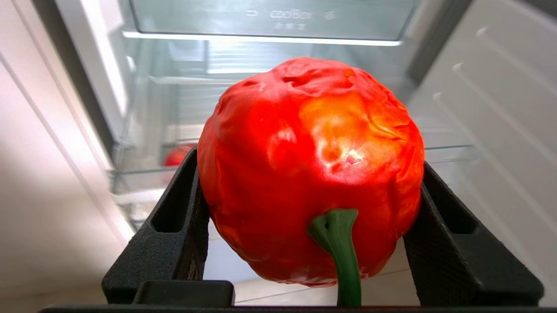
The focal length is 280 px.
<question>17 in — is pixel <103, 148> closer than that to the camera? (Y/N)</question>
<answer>N</answer>
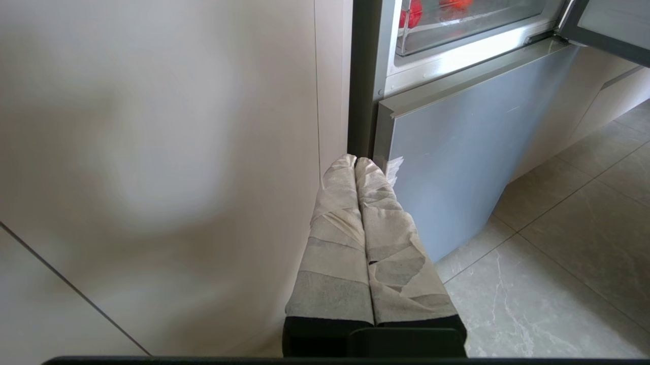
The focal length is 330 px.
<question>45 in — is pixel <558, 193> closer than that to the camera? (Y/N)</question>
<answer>N</answer>
